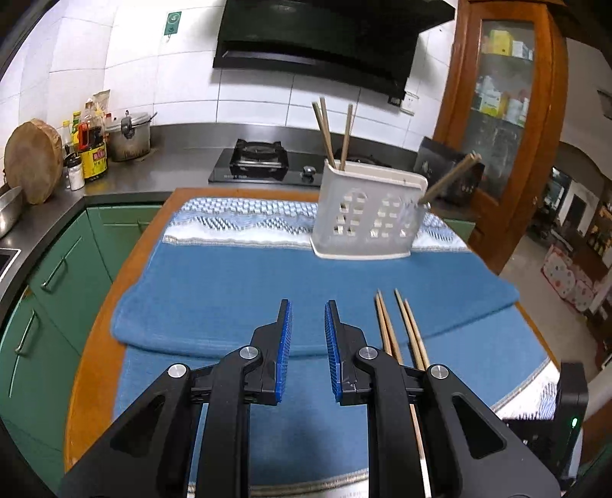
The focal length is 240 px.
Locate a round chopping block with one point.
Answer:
(33,161)

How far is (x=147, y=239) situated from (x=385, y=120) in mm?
1181

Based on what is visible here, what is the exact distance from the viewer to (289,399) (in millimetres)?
196

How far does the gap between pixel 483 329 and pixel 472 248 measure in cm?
83.9

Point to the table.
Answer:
(103, 307)

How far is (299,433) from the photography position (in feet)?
0.550

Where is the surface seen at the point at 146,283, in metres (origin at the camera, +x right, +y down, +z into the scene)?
(-0.215, 0.047, 0.257)

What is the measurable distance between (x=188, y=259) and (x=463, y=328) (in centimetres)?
43.7

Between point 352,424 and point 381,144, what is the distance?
1.228 metres

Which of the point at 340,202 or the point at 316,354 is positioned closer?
the point at 316,354

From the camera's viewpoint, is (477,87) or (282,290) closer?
(282,290)

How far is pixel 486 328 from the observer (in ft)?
0.980

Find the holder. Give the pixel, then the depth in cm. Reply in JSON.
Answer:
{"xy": [367, 215], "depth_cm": 34.4}

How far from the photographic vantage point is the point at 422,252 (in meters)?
0.447

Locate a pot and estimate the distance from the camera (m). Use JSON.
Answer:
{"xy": [128, 138], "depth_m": 0.633}

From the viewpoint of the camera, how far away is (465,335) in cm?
28.5

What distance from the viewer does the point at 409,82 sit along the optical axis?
932 mm

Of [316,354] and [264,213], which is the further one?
[264,213]

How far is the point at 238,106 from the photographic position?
89.4cm

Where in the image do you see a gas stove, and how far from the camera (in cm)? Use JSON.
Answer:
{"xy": [260, 161], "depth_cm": 78.5}

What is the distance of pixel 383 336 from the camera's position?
265mm

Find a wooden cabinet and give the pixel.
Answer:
(505,115)

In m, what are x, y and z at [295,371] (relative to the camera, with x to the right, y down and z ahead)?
(-0.013, 0.129, 0.223)
